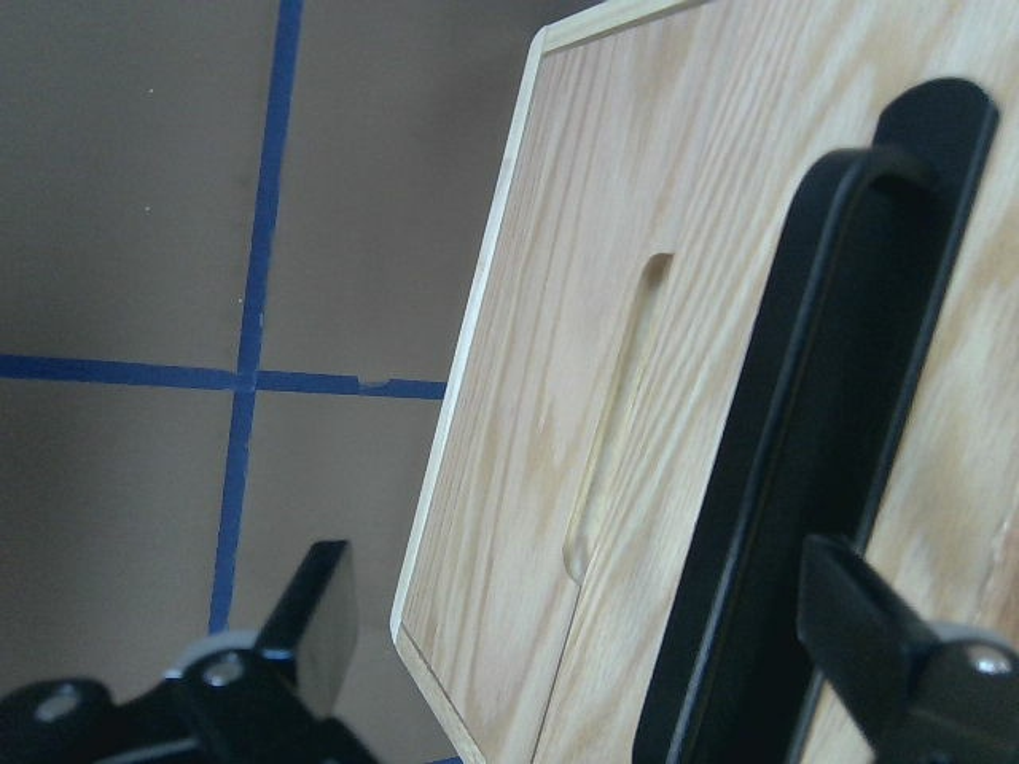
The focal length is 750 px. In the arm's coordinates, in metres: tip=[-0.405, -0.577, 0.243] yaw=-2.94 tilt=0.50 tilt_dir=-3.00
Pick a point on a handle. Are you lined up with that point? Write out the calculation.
Handle: at (798, 476)
Where the gripper would land: (320, 358)
Gap right in the picture ~ 0.051 m
Gap up in the picture ~ 0.014 m (as if seen from straight overhead; perspective puts the point's pixel below the landing spot)
Picture right, in the arm's axes = (cos(yaw), sin(yaw)) = (cos(-2.94), sin(-2.94)) = (-0.980, -0.200)
Picture up, in the arm's axes = (-sin(yaw), cos(yaw)) = (0.200, -0.980)
Move = gap right * picture right + gap up * picture up = 0.051 * (-0.980, -0.200) + 0.014 * (0.200, -0.980) = (-0.047, -0.024) m
New position = tip + move = (-0.405, -0.577) + (-0.047, -0.024) = (-0.452, -0.601) m
Length of the move = sqrt((-0.047)**2 + (-0.024)**2) = 0.053 m
Lined up (within 0.02 m)? 0.053 >= 0.02, so no
